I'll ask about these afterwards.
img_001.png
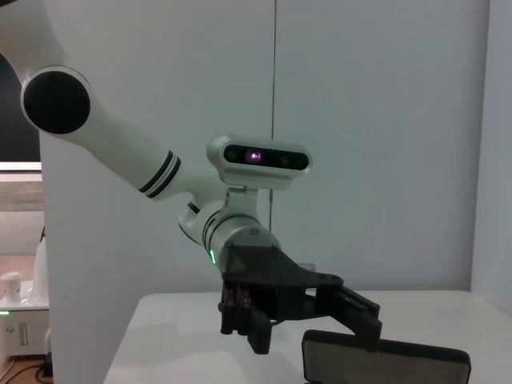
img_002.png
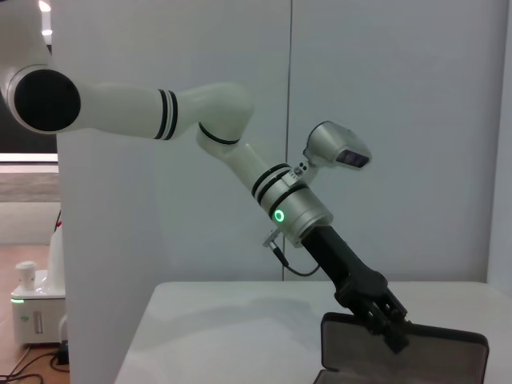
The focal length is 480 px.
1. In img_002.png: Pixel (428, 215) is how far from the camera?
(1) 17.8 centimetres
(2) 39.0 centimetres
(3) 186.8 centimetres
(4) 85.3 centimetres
4
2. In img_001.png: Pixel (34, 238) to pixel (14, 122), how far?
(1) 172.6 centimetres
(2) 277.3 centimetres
1
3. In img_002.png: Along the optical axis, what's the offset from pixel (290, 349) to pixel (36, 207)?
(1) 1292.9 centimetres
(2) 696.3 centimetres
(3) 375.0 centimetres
3
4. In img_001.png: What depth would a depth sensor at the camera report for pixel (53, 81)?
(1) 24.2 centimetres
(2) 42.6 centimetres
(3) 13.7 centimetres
2
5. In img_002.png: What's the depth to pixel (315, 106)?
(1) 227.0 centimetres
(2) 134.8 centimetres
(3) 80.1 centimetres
3
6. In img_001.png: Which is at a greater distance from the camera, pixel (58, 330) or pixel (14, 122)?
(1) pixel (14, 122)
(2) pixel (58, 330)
1
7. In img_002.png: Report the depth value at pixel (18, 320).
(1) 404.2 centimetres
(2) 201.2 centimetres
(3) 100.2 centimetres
2
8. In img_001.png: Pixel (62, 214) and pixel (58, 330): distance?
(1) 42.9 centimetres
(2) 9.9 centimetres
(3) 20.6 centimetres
3
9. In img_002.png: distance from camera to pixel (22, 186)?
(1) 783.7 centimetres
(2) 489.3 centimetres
2
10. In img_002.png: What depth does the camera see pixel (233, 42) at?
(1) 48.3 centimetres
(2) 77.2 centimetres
2
